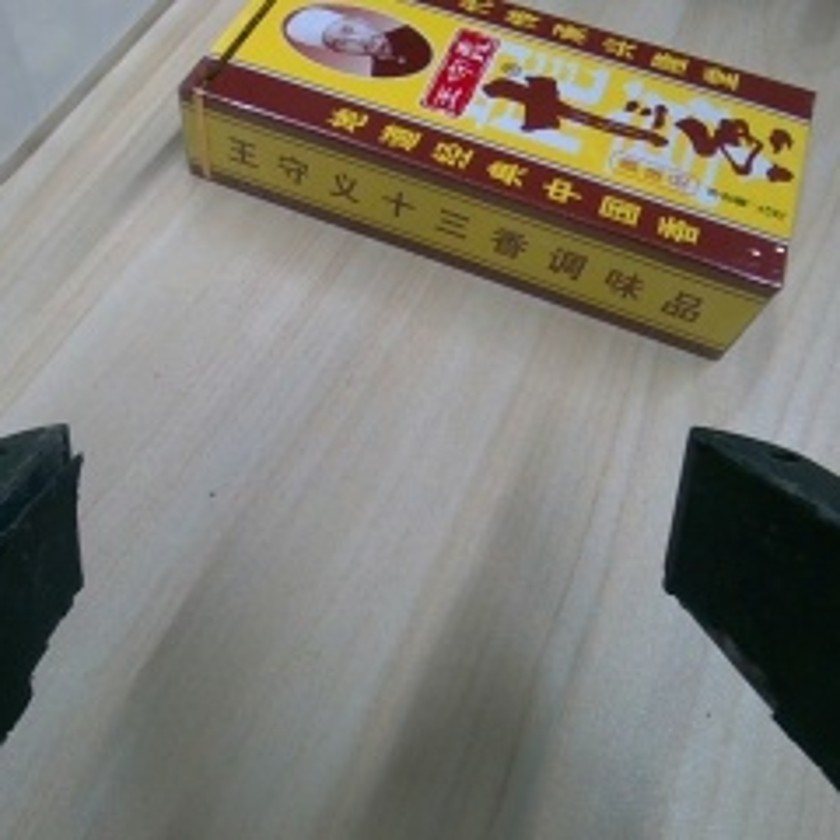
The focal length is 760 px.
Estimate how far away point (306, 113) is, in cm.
14.8
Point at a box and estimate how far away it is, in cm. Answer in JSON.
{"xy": [502, 148], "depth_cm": 14.5}
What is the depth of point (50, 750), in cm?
11.5
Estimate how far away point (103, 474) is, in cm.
13.7
